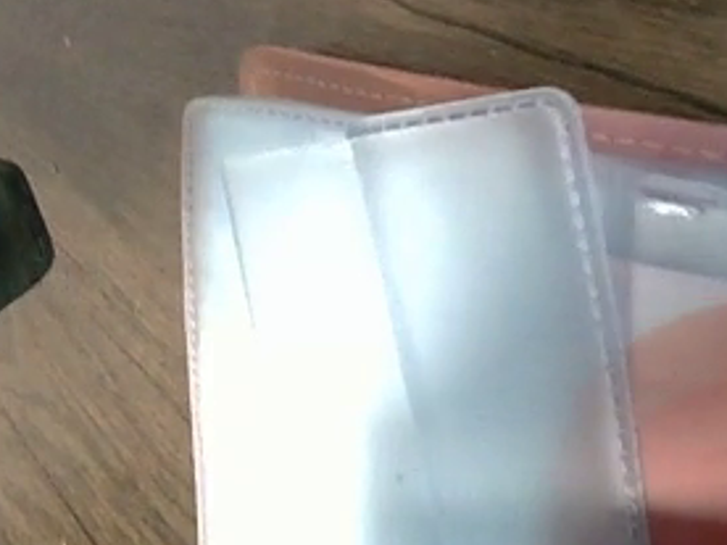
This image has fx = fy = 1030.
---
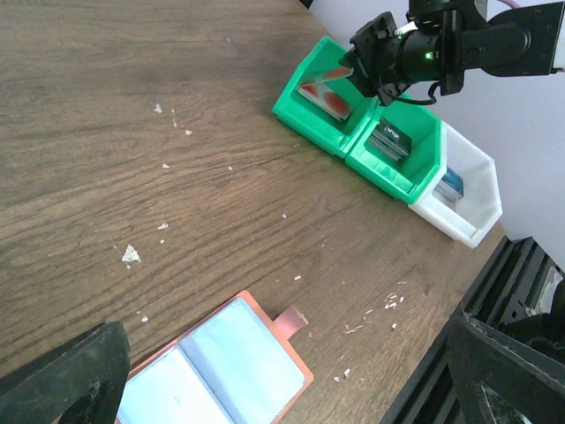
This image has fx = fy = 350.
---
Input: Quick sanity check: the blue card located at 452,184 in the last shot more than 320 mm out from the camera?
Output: yes
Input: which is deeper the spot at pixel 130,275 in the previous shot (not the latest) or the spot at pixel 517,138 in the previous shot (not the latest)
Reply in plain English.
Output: The more distant is the spot at pixel 130,275 in the previous shot (not the latest).
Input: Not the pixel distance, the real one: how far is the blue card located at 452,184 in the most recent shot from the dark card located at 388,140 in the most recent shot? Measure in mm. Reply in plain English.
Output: Just about 142 mm.
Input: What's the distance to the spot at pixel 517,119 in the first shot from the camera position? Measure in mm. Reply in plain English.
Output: Somewhere near 102 mm.
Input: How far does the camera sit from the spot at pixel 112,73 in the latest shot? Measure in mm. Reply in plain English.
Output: Estimated at 407 mm.
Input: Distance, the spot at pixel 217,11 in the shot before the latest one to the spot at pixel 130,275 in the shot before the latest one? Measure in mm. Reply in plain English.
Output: That's roughly 61 mm.
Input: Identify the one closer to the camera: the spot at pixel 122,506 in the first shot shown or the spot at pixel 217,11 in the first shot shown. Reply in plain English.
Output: The spot at pixel 217,11 in the first shot shown, I think.
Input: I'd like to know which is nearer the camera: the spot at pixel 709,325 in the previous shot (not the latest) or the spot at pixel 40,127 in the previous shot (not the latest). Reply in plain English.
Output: The spot at pixel 709,325 in the previous shot (not the latest) is closest.
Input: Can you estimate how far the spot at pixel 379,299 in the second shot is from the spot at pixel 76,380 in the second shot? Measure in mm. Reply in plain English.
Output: The distance is about 377 mm.
